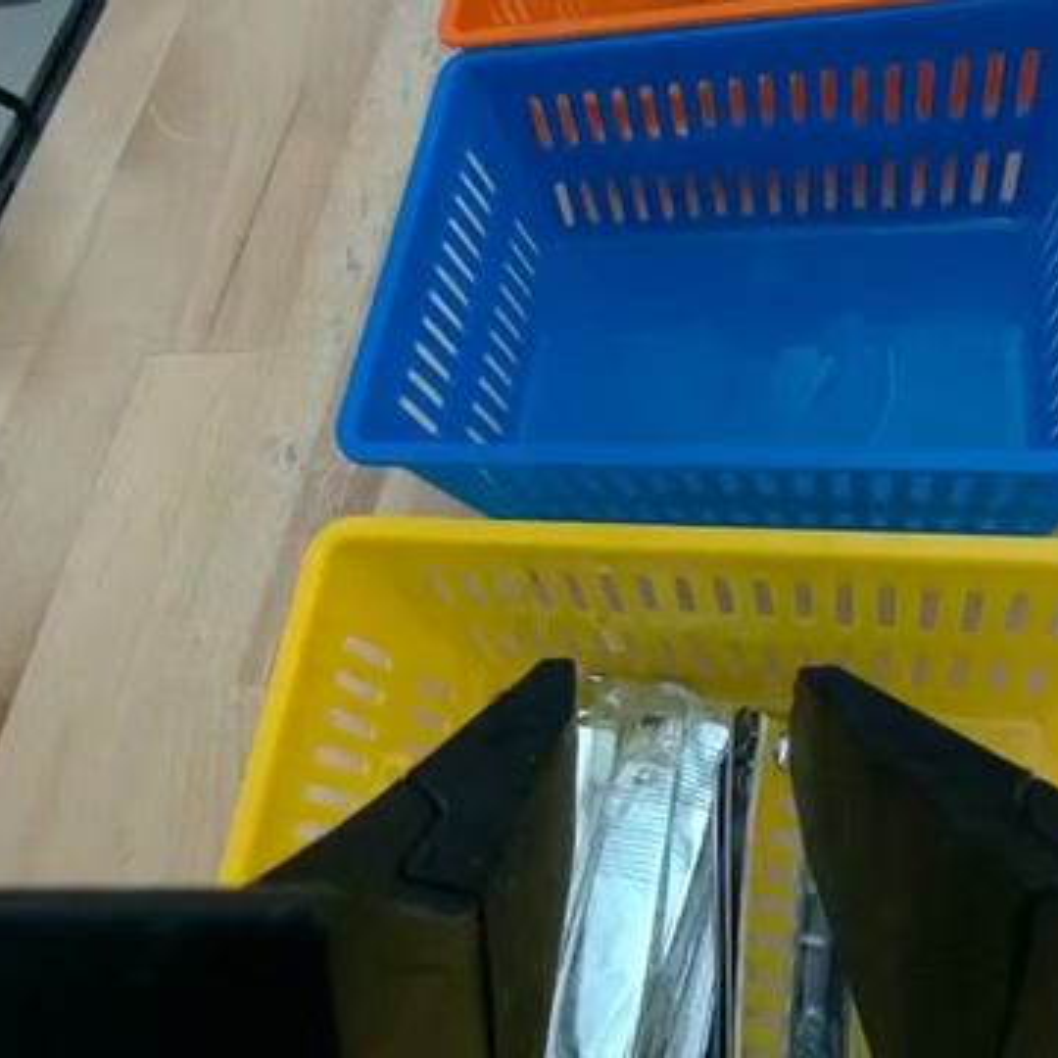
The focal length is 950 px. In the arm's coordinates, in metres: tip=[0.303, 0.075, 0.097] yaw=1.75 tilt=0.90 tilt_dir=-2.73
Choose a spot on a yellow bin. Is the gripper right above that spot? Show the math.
Yellow bin: pixel (1056, 642)
Spot straight below the gripper: (765, 845)
Error right in the picture ≈ 0.055 m
Error up in the picture ≈ 0.027 m
Picture right, in the arm's axes = (cos(yaw), sin(yaw)) = (cos(1.75), sin(1.75)) = (-0.178, 0.984)
Picture up, in the arm's axes = (-sin(yaw), cos(yaw)) = (-0.984, -0.178)
Move = error right × picture right + error up × picture up = 0.055 × (-0.178, 0.984) + 0.027 × (-0.984, -0.178) = (-0.036, 0.049) m
Target = tip + move = (0.303, 0.075) + (-0.036, 0.049) = (0.267, 0.124) m
Length of the move = √((-0.036)² + 0.049²) = 0.061 m
Lined up (within 0.02 m)? 0.061 ≥ 0.02, so no
